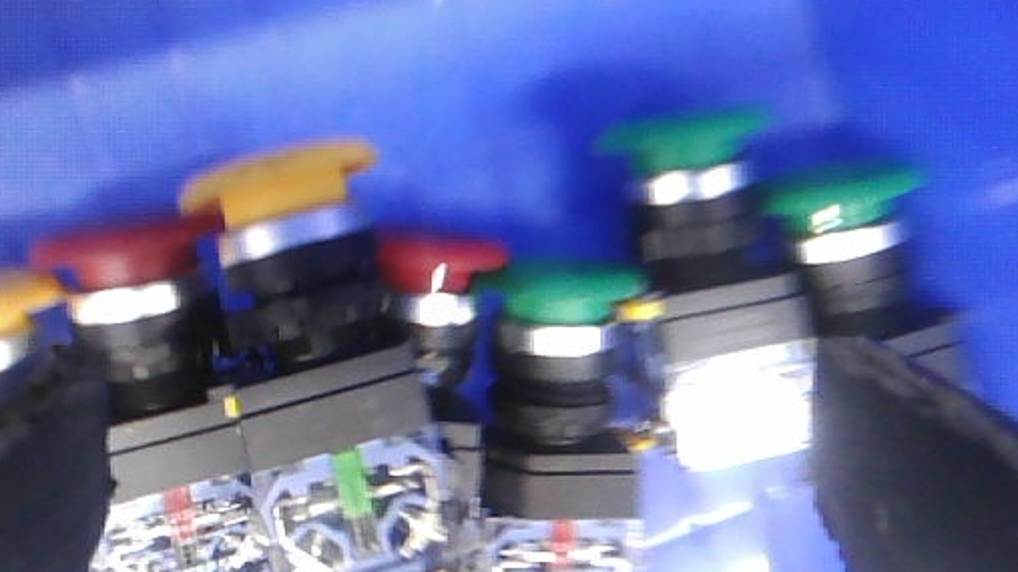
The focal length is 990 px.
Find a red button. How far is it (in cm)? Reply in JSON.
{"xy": [420, 263], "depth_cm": 19.8}
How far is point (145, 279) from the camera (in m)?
0.191
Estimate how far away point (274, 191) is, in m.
0.186
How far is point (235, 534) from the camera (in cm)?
19.2
